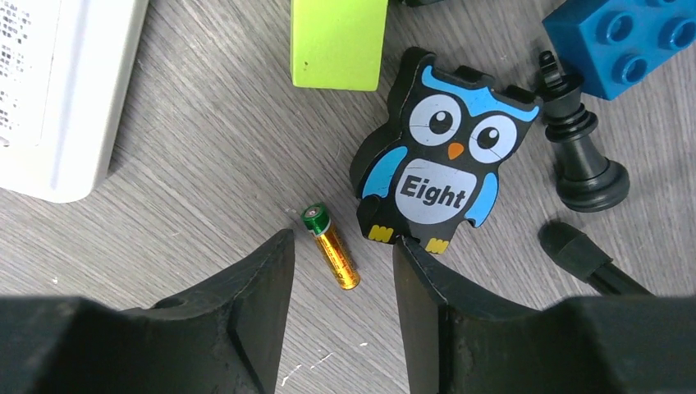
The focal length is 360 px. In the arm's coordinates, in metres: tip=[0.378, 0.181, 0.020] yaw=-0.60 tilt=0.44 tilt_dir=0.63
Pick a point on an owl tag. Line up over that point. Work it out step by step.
Owl tag: at (428, 159)
Spot straight below the gripper: (342, 236)
Gap right in the image ~ 0.028 m
Gap up in the image ~ 0.039 m
Image right, in the arm's axes = (cos(yaw), sin(yaw)) = (cos(-0.60), sin(-0.60)) = (0.825, -0.565)
Image up, in the arm's axes = (-sin(yaw), cos(yaw)) = (0.565, 0.825)
Move = gap right * image right + gap up * image up = 0.028 * (0.825, -0.565) + 0.039 * (0.565, 0.825) = (0.045, 0.016) m
Target = tip + move = (0.378, 0.181) + (0.045, 0.016) = (0.423, 0.197) m
Length of the move = sqrt(0.045**2 + 0.016**2) = 0.048 m
Lined up to begin with (within 0.02 m)? 0.048 >= 0.02, so no
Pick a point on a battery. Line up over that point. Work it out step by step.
Battery: at (315, 215)
Spot straight below the gripper: (342, 236)
Gap right in the image ~ -0.012 m
Gap up in the image ~ 0.012 m
Image right, in the arm's axes = (cos(yaw), sin(yaw)) = (cos(-0.60), sin(-0.60)) = (0.825, -0.565)
Image up, in the arm's axes = (-sin(yaw), cos(yaw)) = (0.565, 0.825)
Move = gap right * image right + gap up * image up = -0.012 * (0.825, -0.565) + 0.012 * (0.565, 0.825) = (-0.003, 0.017) m
Target = tip + move = (0.378, 0.181) + (-0.003, 0.017) = (0.375, 0.198) m
Length of the move = sqrt((-0.003)**2 + 0.017**2) = 0.017 m
Lined up to begin with (within 0.02 m)? 0.017 < 0.02, so yes
